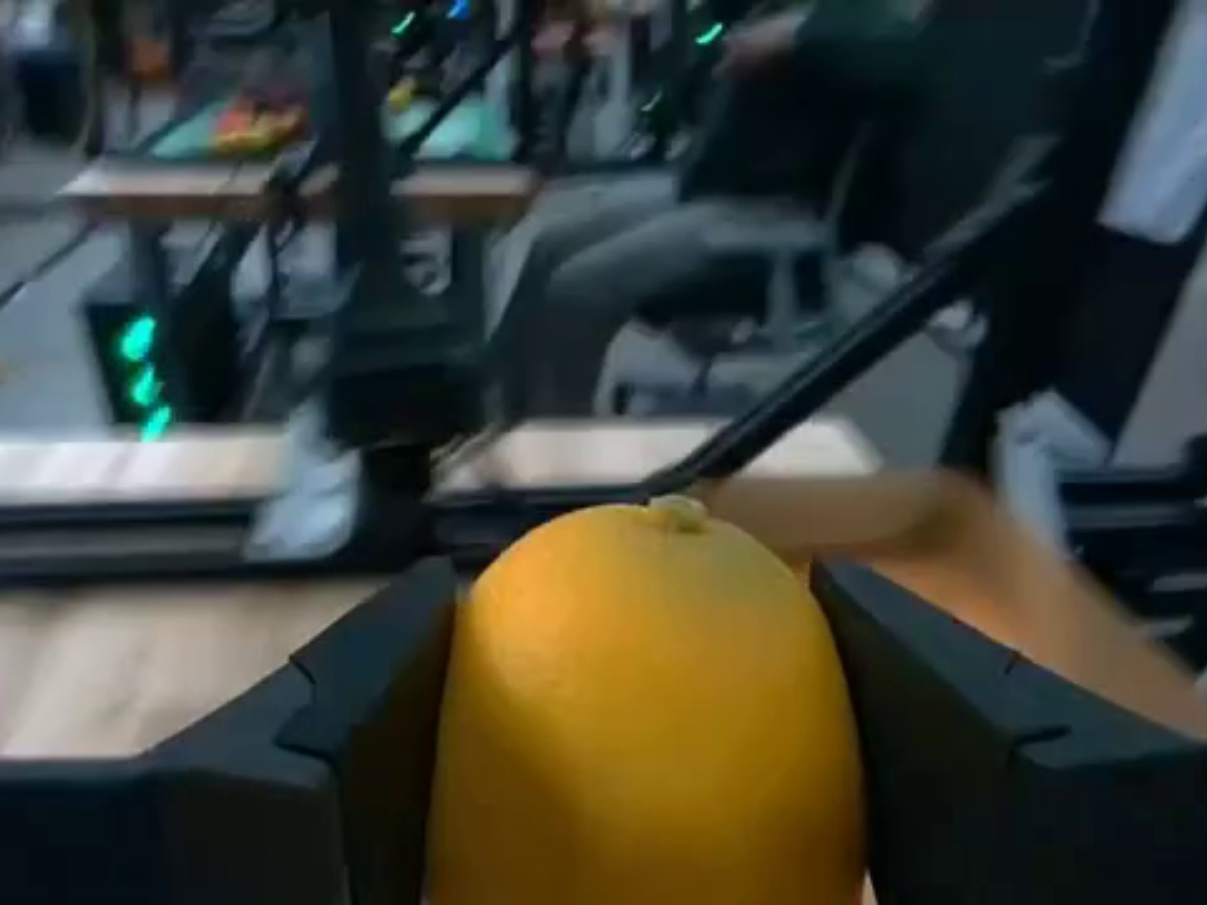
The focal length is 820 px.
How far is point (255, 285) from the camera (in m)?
2.320
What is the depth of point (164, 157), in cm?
149.3
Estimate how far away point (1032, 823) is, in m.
0.061
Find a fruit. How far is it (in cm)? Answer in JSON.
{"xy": [647, 775], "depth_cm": 7.9}
